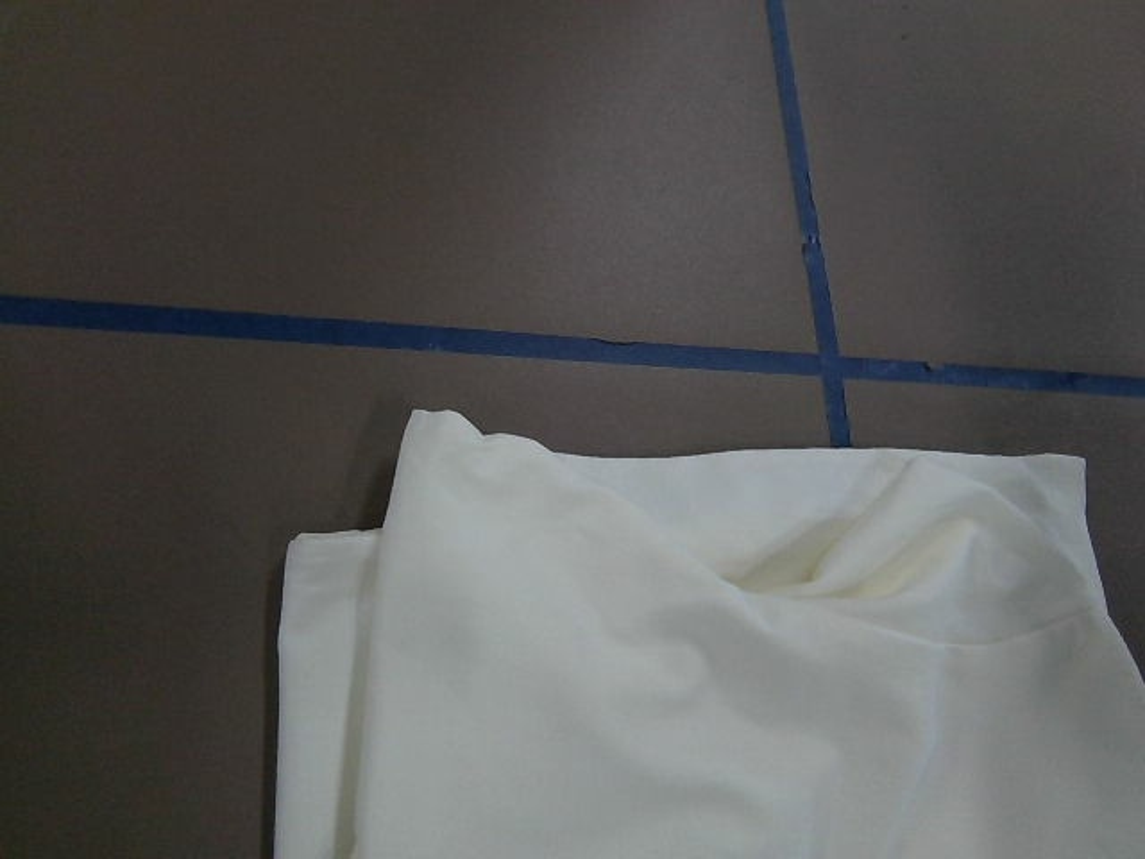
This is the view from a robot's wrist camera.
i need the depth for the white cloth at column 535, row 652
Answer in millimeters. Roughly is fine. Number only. 266
